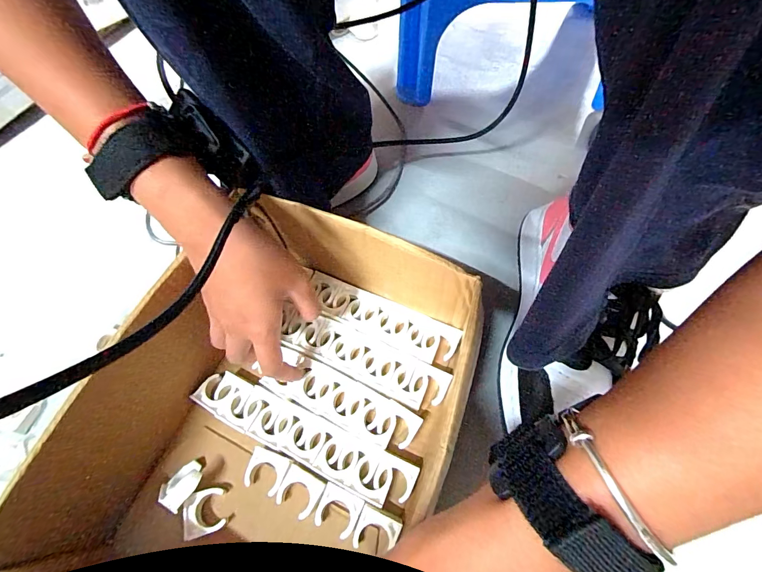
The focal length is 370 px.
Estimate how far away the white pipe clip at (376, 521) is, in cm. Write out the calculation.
Edges: (372, 506), (355, 548)
Real size ≈ 3.5 cm
Size in pixels = √((372 − 355)² + (548 − 506)²) = 45 px
Distance = focal length × real size / size in pixels = 370 × 3.5 / 45 = 28.8 cm
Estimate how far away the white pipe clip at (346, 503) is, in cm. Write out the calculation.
Edges: (358, 497), (340, 539)
Real size ≈ 3.7 cm
Size in pixels = √((358 − 340)² + (539 − 497)²) = 46 px
Distance = focal length × real size / size in pixels = 370 × 3.7 / 46 = 29.8 cm
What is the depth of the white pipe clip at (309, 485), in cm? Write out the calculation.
Edges: (322, 480), (298, 519)
Real size ≈ 3.7 cm
Size in pixels = √((322 − 298)² + (519 − 480)²) = 46 px
Distance = focal length × real size / size in pixels = 370 × 3.7 / 46 = 29.8 cm
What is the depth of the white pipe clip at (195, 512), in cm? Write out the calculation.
Edges: (204, 489), (204, 537)
Real size ≈ 3.9 cm
Size in pixels = 537 − 489 = 48 px
Distance = focal length × real size / size in pixels = 370 × 3.9 / 48 = 30.1 cm
